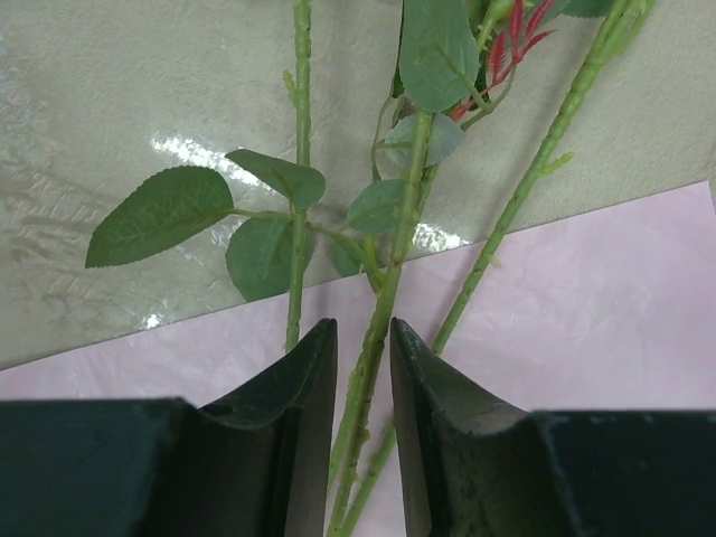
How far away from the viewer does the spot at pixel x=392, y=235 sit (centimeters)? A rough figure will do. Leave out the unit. 17
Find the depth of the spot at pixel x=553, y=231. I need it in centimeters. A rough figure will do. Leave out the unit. 18
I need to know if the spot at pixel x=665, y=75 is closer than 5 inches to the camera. Nope
